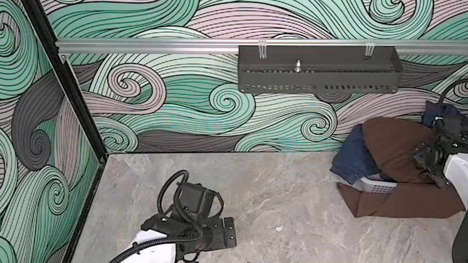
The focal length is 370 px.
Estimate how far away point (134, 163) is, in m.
1.223
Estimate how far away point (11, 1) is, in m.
0.845
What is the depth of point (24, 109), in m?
0.890
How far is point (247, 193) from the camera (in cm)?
114.5
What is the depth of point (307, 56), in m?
0.982
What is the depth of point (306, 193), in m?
1.149
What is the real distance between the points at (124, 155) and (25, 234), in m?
0.437
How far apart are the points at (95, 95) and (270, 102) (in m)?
0.525
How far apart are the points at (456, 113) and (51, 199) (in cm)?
119.4
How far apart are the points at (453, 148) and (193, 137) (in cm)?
79.3
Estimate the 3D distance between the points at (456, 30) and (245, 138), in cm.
67.7
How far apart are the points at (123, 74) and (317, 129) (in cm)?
61.8
